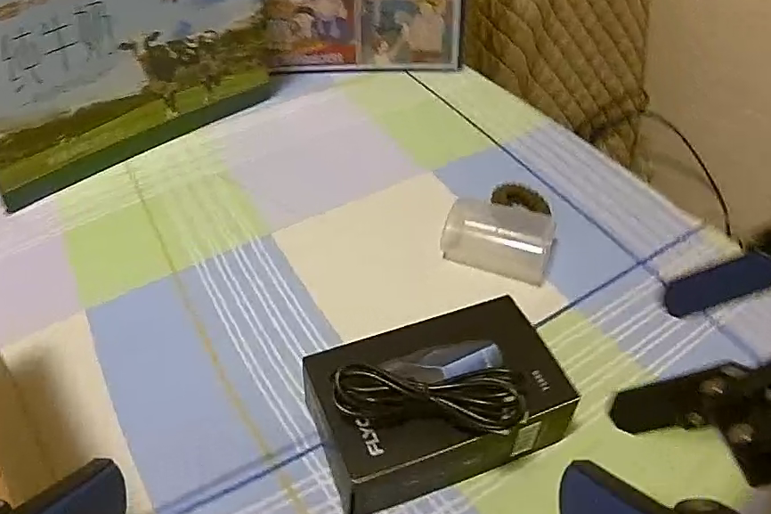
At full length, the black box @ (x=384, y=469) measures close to 129 mm.
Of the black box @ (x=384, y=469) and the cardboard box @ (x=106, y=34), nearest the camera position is the black box.
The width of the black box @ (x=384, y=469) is 86 mm.
